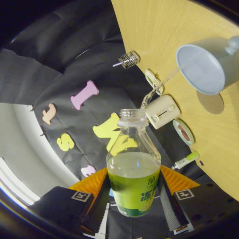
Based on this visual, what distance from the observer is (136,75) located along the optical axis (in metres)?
0.74

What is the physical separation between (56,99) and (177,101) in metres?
1.07

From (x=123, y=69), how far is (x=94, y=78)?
0.25 metres

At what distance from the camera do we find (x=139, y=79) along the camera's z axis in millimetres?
739

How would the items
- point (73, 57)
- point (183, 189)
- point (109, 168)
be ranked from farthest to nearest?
point (73, 57) > point (109, 168) > point (183, 189)

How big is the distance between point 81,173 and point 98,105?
0.98 m

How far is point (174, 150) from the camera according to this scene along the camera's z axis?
769 mm

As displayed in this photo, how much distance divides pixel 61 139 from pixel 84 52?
1.04m

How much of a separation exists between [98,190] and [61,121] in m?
1.10

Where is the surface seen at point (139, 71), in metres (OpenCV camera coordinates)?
(0.137, -0.423, 0.726)

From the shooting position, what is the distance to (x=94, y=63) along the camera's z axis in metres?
0.78

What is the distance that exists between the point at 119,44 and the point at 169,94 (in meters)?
0.68

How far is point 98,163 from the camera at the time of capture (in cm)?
101.8

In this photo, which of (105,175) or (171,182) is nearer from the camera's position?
(171,182)

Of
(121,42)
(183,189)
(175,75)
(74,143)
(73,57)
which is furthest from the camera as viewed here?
(74,143)

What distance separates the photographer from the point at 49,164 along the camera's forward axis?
129.2 cm

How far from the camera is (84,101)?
88.6 cm

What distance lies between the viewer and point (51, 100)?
3.171 ft

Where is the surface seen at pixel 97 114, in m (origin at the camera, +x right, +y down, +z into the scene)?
(-0.185, -0.047, 0.895)

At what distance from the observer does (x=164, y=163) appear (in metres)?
0.82

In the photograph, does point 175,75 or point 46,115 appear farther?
point 46,115

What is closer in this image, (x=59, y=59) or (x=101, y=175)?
(x=101, y=175)

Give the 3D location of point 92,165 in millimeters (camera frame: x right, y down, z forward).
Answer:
(-306, 569, 1043)
